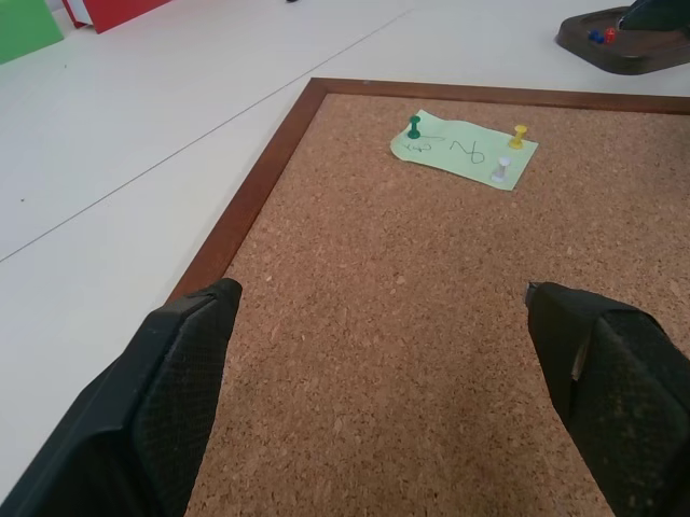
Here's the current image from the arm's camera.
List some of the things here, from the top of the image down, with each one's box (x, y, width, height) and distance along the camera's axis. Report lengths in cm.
brown tray: [556, 8, 134, 67], 31.2 cm
red push pin: [605, 28, 11, 16], 32.8 cm
cork board: [187, 92, 503, 425], 16.0 cm
green paper note: [390, 110, 148, 81], 24.4 cm
yellow push pin: [508, 125, 19, 24], 24.2 cm
white push pin: [492, 157, 19, 25], 22.3 cm

